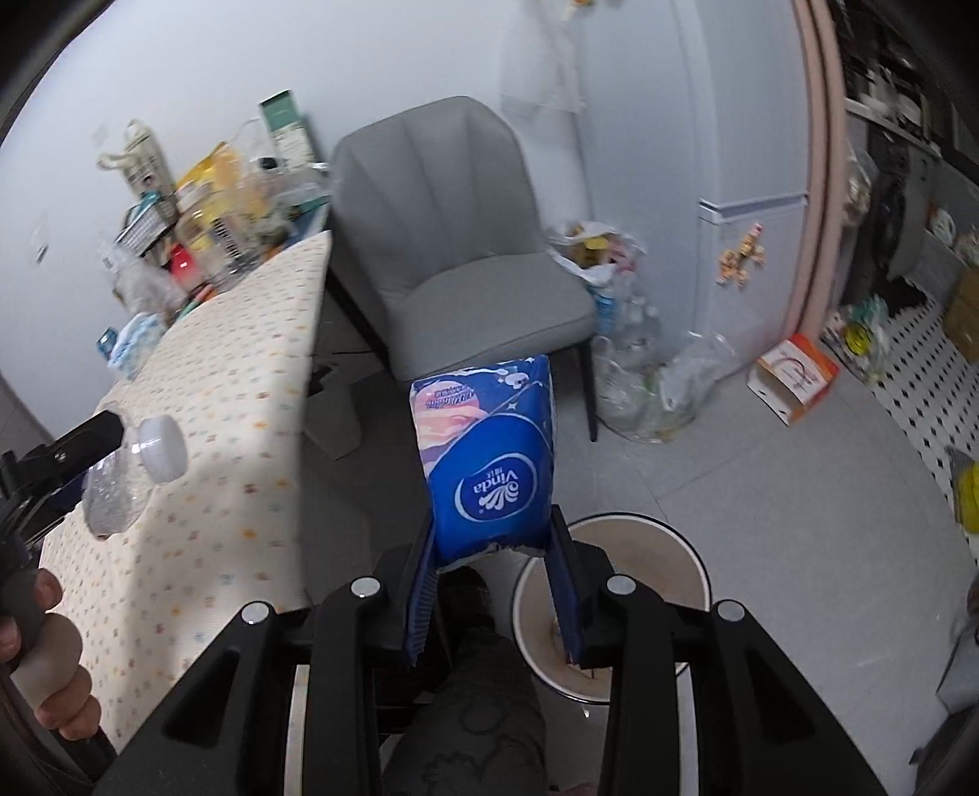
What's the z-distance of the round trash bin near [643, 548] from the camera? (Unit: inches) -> Approximately 18.6 in.
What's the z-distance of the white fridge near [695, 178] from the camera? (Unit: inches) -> Approximately 23.1 in.
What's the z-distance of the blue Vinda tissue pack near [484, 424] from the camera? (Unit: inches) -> Approximately 4.7 in.
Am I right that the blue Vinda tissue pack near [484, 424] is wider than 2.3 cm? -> yes
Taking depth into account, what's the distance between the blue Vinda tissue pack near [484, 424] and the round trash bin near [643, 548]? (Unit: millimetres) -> roughly 449 mm
